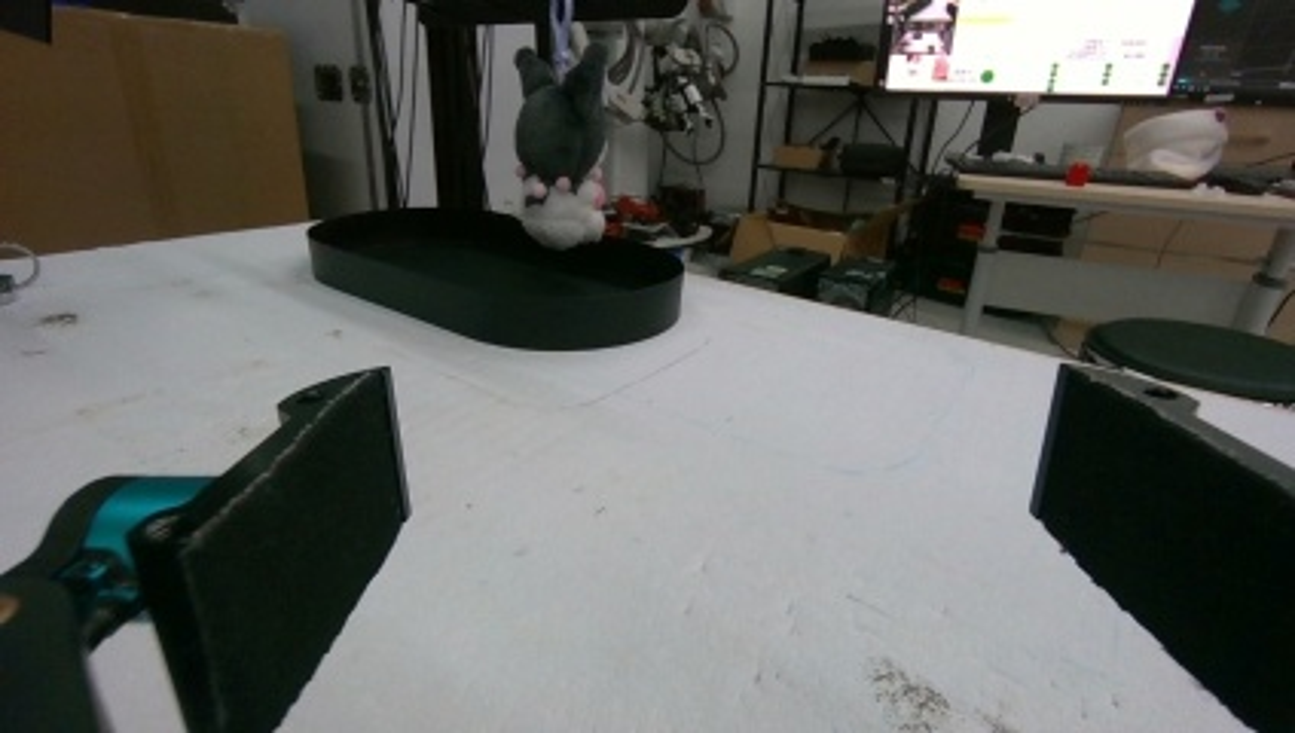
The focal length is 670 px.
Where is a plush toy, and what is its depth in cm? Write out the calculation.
Position in the image: (560, 135)
Endpoints: (560, 80), (560, 248)
Size in the image = 248 - 80 = 168 px
True size ≈ 10.7 cm
Depth = focal length * true size / size in the image = 670 * 10.7 / 168 = 42.7 cm
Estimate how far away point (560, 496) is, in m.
0.232
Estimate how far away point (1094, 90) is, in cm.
140.8
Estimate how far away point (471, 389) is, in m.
0.309
